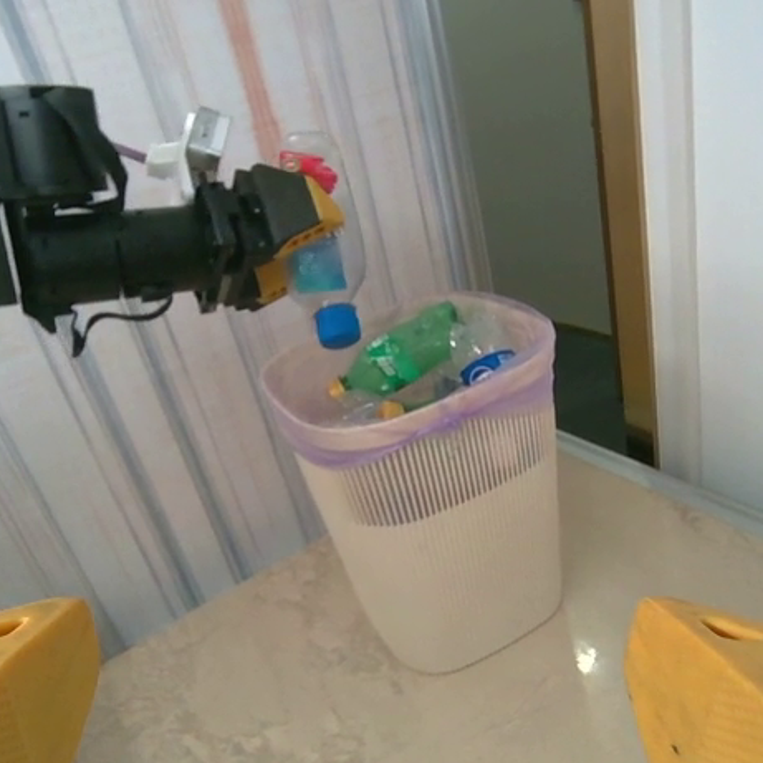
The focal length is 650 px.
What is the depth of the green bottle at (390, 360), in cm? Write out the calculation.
Physical size ≈ 15.2 cm
Edges: (334, 395), (457, 321)
Size in pixels = √((457 − 334)² + (395 − 321)²) = 144 px
Distance from the camera = focal length × physical size ÷ size in pixels = 650 × 15.2 ÷ 144 = 68.6 cm
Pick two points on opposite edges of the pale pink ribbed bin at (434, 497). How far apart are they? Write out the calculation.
Physical size ≈ 22.4 cm
Edges: (328, 528), (553, 434)
Size in pixels = √((553 − 328)² + (528 − 434)²) = 244 px
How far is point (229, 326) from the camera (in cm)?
82.5
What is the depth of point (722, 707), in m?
0.071
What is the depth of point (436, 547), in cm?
55.7
